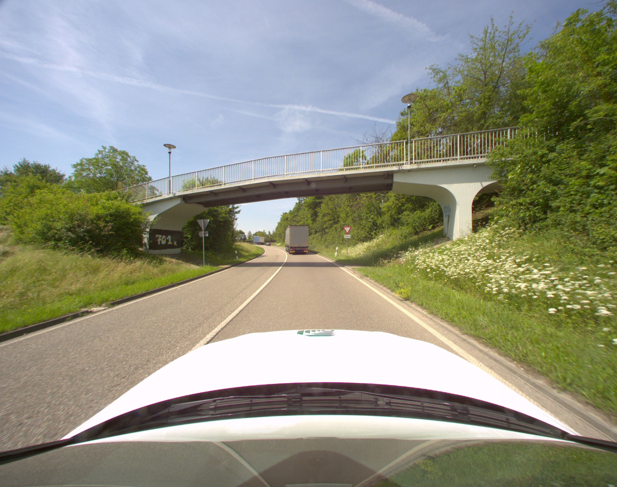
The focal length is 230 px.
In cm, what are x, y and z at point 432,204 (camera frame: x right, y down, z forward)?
(912, -285, 1756)

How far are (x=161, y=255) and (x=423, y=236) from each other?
19.2 metres

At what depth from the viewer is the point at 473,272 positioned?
6.60 m

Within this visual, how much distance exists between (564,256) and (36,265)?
15406 millimetres

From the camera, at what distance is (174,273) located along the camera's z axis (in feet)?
41.1

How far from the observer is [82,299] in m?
6.29

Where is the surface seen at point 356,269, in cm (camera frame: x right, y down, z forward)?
(222, 139, 1172)

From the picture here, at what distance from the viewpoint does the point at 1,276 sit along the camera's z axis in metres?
6.44

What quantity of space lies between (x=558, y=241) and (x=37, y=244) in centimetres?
1904

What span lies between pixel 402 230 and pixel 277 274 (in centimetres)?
1169

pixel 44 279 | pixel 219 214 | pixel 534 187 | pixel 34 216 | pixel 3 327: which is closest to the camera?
pixel 3 327

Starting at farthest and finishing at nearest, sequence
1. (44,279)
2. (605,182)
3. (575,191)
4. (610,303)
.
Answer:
(44,279) → (575,191) → (605,182) → (610,303)

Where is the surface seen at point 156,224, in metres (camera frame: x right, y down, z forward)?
(-11.94, -1.31, 17.66)

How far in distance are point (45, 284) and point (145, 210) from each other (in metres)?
11.1

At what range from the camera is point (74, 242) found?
11.0 meters

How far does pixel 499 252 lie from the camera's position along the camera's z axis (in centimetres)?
636

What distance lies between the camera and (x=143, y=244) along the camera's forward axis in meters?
17.4

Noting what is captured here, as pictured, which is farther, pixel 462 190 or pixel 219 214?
pixel 219 214

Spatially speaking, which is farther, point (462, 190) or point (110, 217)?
point (110, 217)

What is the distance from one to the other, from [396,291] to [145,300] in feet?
23.4

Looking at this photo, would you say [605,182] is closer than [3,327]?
No

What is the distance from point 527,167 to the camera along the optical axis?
302 inches

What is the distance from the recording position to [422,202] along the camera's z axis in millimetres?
18163
